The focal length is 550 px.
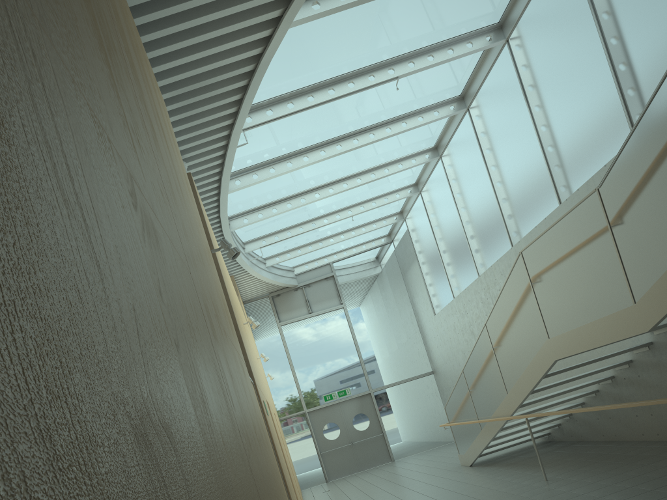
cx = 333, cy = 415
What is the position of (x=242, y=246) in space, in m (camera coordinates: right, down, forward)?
(-2.03, -3.78, 12.36)

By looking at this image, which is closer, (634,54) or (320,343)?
(634,54)

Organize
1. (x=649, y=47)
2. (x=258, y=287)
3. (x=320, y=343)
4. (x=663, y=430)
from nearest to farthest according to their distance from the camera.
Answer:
(x=649, y=47) → (x=663, y=430) → (x=258, y=287) → (x=320, y=343)

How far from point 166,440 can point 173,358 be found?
0.30m

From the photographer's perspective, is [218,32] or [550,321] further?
[550,321]

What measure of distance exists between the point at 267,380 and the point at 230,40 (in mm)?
10842

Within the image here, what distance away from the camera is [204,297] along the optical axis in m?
2.11

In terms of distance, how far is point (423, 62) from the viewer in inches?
304

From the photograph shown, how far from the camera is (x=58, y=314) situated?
0.47 meters

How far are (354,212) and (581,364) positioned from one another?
776cm

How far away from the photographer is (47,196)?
21.3 inches

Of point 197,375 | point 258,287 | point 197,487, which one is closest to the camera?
point 197,487

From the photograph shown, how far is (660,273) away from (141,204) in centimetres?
417

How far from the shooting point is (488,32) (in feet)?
25.6

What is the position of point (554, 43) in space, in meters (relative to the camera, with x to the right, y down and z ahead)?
(2.75, -4.64, 6.89)

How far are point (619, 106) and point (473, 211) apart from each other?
4385 mm

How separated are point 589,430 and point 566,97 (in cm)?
473

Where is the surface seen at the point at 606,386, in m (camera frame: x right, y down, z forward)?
(3.93, -0.42, 7.95)

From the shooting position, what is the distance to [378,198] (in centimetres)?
1284

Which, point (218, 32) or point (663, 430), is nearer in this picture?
point (218, 32)

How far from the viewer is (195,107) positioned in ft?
20.3

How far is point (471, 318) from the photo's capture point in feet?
39.7

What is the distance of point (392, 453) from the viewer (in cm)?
1601
